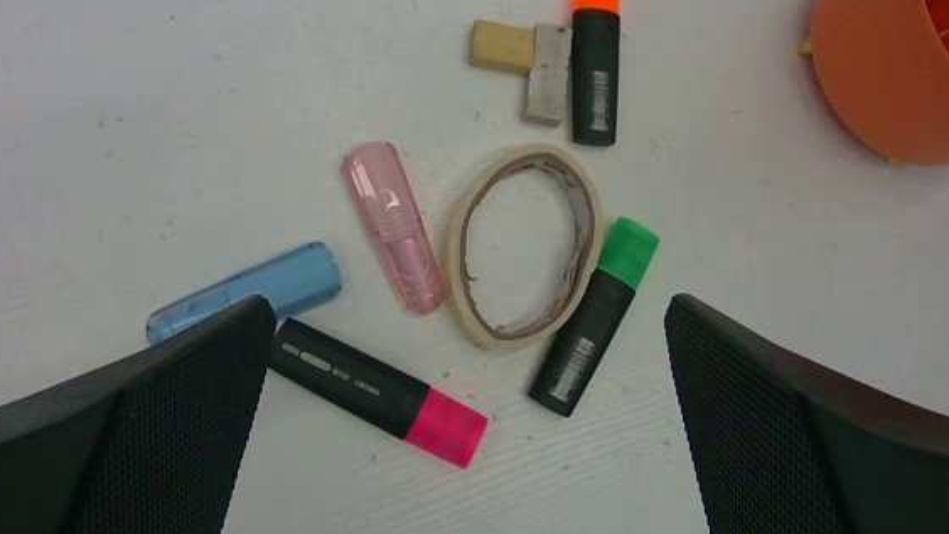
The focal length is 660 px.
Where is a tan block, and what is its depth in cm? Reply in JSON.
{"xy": [504, 48], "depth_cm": 34.2}
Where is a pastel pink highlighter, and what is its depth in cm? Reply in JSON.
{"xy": [373, 165], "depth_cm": 31.2}
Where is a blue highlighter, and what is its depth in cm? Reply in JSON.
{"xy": [297, 280], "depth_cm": 29.4}
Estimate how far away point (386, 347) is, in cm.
31.3
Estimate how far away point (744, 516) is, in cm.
10.5
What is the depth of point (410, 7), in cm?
34.4
